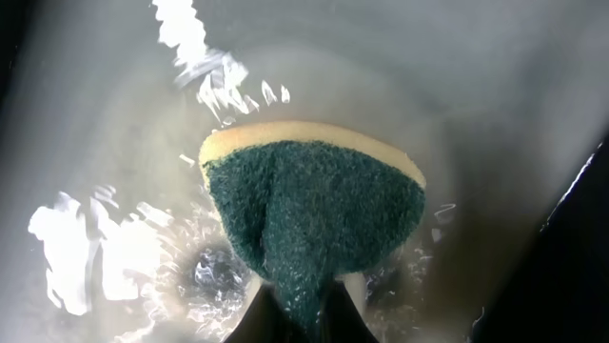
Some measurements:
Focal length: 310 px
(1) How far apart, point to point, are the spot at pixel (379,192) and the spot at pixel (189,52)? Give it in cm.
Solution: My estimate is 7.1 centimetres.
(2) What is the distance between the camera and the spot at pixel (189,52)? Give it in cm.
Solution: Somewhere near 9.4 centimetres.
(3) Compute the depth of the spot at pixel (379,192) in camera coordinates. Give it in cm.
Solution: It's roughly 9.1 centimetres from the lens.
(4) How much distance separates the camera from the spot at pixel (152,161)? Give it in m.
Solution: I'd say 0.099 metres.
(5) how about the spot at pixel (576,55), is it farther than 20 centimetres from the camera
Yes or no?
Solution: no
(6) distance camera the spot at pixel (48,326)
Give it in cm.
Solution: Estimated at 11.0 centimetres.
